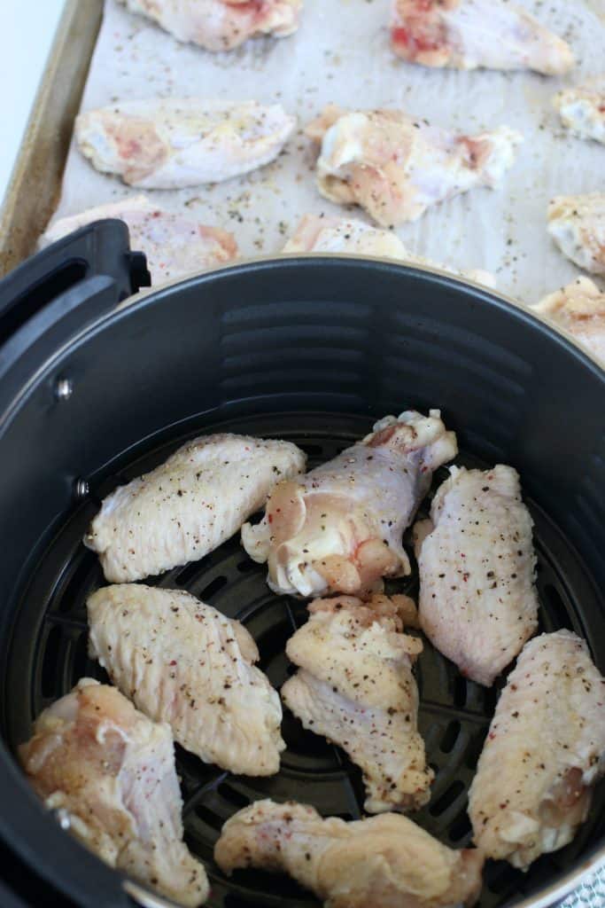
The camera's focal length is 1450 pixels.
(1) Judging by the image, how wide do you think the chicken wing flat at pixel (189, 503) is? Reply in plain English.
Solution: Probably around 36 mm.
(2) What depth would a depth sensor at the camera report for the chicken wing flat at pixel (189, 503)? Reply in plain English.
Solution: Depth: 530 mm.
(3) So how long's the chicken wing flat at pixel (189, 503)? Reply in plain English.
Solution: Probably 82 mm.
